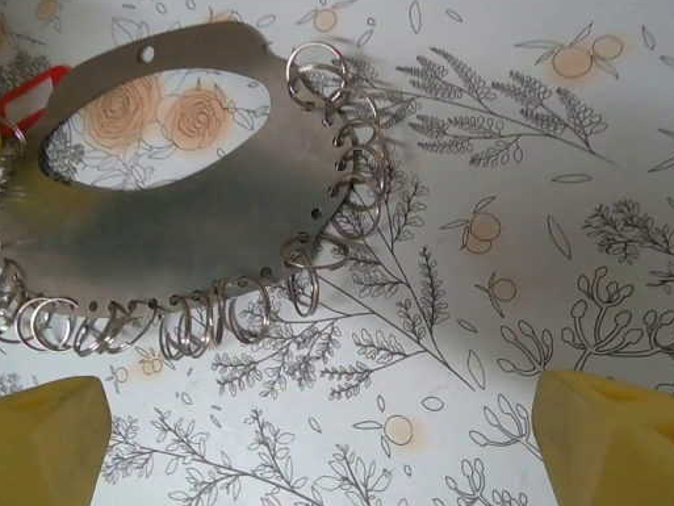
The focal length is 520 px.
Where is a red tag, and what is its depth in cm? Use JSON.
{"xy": [20, 107], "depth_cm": 24.7}
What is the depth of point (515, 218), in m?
0.161
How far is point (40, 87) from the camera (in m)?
0.245
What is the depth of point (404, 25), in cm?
18.7
